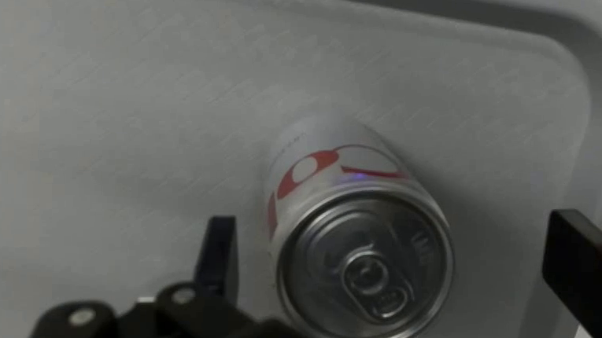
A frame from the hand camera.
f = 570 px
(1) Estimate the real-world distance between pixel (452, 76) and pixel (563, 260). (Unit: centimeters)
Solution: 12.6 centimeters.
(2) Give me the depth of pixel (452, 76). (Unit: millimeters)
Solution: 260 millimeters.
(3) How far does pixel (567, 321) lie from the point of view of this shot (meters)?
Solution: 0.286 meters.
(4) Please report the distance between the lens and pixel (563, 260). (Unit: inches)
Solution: 6.0 inches.
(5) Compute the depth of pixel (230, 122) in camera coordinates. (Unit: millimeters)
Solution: 257 millimeters.
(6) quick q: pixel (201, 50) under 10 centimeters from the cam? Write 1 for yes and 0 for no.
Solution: 0
